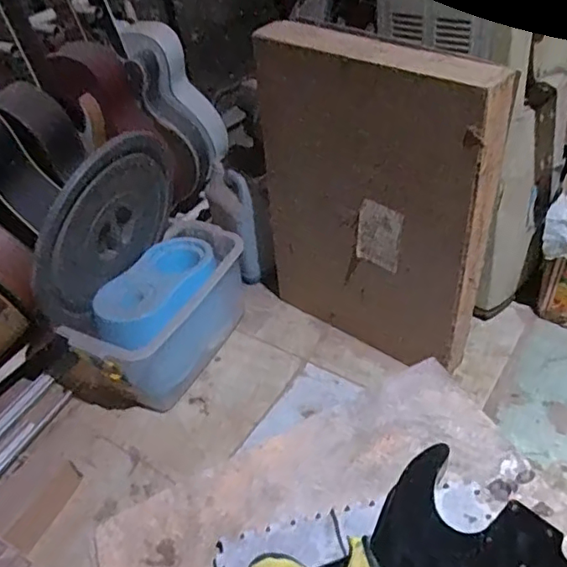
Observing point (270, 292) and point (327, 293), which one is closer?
point (327, 293)

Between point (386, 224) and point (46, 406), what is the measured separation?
87.0 centimetres

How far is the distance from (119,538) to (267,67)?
34.62 inches

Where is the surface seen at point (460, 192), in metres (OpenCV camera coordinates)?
(0.293, -0.151, 0.961)

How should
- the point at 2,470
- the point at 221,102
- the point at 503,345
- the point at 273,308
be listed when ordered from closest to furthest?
the point at 2,470 < the point at 503,345 < the point at 273,308 < the point at 221,102

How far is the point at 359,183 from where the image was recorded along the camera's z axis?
1138mm

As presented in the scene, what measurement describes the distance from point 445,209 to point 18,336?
0.961 m

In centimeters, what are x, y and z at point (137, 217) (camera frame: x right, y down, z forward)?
(-32.8, -14.7, 130.1)

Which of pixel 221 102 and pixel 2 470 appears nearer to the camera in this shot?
pixel 2 470

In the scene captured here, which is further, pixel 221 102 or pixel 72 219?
pixel 221 102

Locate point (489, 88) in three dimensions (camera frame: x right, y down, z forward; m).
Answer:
(0.302, -0.286, 0.852)

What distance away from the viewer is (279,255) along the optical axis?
1423mm

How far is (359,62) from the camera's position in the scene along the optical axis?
0.993 m

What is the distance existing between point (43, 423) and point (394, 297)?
2.724ft

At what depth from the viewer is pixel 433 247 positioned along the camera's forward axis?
1068mm

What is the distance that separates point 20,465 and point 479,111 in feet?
3.603

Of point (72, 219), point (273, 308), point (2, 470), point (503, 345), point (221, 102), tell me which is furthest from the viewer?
point (221, 102)

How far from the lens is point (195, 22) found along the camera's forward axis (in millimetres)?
1914

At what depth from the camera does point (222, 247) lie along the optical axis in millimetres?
1373

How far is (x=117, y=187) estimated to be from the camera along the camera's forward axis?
1.196 m

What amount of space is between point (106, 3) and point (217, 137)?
1.421 feet

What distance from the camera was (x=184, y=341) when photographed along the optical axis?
1285 millimetres

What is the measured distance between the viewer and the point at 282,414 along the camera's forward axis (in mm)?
1257
